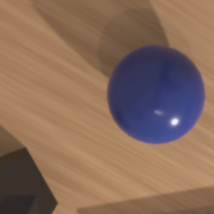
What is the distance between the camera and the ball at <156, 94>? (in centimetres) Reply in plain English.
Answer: Its depth is about 20.3 cm.
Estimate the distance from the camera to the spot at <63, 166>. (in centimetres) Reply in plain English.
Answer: It's 29.5 cm away.
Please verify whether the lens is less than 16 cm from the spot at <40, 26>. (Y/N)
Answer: N
